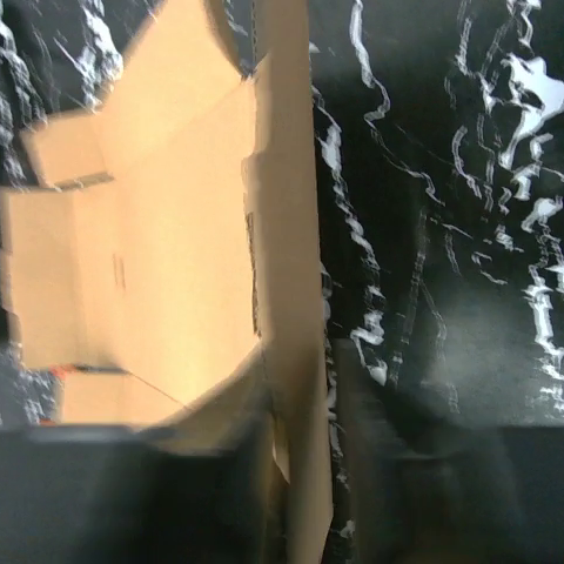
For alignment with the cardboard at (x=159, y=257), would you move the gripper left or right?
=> left
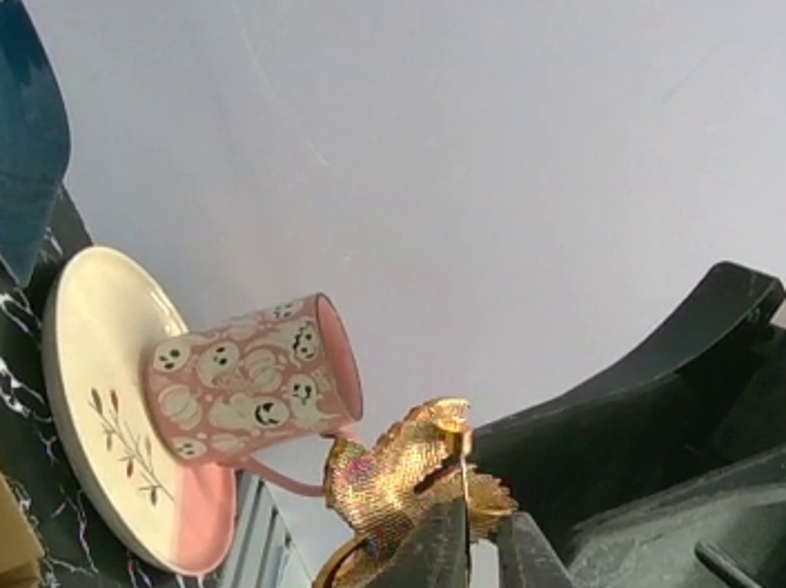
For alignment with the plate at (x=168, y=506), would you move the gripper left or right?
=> left
